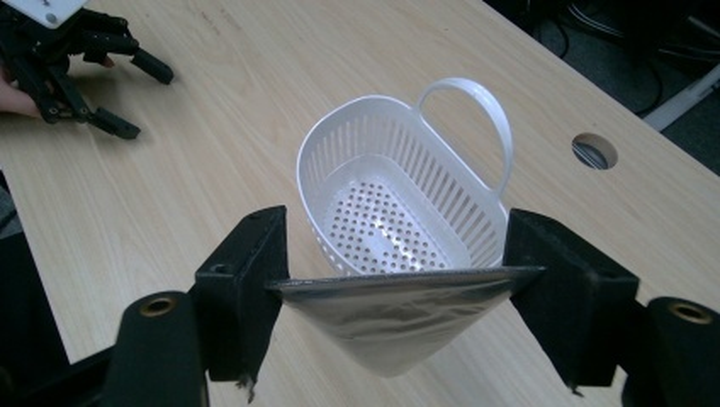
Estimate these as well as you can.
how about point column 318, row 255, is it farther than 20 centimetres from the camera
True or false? true
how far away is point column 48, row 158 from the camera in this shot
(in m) ~0.369 metres
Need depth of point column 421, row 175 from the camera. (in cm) ~31.7 centimetres
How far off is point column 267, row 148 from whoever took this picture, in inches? ~15.2 inches
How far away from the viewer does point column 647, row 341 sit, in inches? ~2.4 inches
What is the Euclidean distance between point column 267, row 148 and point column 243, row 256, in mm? ~328 millimetres
